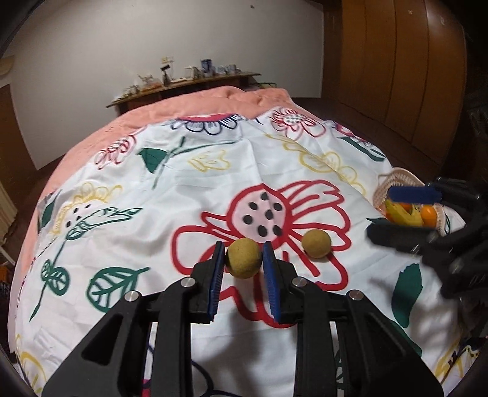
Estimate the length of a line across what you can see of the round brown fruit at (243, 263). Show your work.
Actual span ≈ 2.8 cm
Edges: (243, 237), (243, 279)
Span in the image = 279 − 237 = 42 px
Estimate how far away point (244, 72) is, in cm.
223.7
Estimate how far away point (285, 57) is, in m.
2.32
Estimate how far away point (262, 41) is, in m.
2.05
